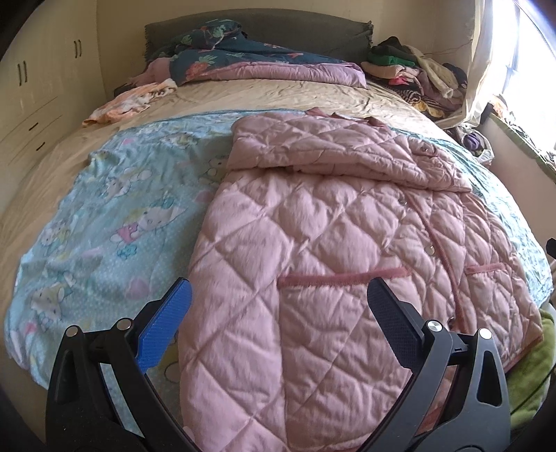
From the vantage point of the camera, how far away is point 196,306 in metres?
0.17

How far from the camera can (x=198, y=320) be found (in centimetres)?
15.6

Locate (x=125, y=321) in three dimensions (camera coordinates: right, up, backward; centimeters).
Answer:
(-5.9, -3.9, -6.1)

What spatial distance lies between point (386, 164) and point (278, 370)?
314mm

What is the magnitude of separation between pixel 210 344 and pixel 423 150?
0.48 meters

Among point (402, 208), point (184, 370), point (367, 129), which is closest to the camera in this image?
point (184, 370)

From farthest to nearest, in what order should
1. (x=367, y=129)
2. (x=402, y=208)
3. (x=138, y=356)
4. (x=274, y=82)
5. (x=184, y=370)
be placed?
(x=274, y=82) > (x=367, y=129) > (x=402, y=208) > (x=184, y=370) > (x=138, y=356)

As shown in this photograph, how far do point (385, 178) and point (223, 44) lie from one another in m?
1.43

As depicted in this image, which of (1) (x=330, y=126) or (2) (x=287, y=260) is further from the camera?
(1) (x=330, y=126)

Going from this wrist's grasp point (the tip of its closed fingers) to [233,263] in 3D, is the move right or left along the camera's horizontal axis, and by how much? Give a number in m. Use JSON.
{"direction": "left", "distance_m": 0.041}

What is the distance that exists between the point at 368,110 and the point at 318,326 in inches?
34.09

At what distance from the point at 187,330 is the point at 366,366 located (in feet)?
0.50

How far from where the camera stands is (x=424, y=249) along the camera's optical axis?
22.0cm

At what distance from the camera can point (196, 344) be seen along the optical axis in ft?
0.47

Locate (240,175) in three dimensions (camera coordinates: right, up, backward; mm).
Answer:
(-54, 67, -303)

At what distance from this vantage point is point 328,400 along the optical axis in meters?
0.12

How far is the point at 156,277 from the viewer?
20.7cm

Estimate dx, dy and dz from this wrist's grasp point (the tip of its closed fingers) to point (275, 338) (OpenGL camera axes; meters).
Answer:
(-0.002, -0.060, -0.025)

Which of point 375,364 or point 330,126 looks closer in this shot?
point 375,364

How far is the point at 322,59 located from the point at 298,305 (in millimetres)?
1455

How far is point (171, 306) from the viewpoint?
8.1cm

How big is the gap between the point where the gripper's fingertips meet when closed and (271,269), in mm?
65

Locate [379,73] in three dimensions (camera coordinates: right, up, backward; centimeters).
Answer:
(87.3, 126.5, -135.6)

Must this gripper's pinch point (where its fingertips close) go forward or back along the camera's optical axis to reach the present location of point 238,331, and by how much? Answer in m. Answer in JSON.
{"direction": "forward", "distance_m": 0.021}

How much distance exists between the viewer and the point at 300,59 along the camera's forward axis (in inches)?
41.27

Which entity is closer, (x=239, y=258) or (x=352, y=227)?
(x=239, y=258)

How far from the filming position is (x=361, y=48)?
1.42 meters
